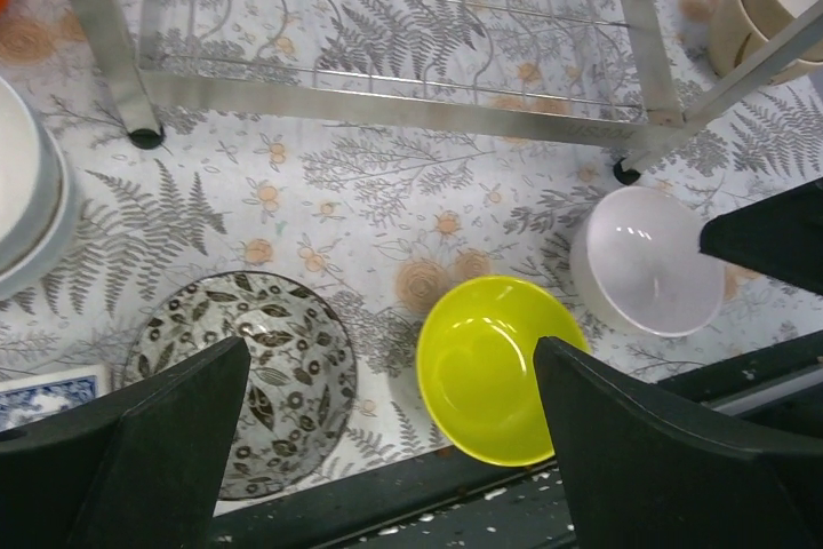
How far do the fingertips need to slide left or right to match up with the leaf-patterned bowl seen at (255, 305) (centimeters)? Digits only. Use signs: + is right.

-8.4

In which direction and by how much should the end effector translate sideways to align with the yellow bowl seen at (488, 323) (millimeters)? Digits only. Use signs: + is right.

62

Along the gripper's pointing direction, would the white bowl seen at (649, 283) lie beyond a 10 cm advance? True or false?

True.

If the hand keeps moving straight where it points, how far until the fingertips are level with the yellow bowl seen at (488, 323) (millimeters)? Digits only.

114

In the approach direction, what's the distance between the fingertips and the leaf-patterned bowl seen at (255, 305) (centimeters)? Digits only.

9.3

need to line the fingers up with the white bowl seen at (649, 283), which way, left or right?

right

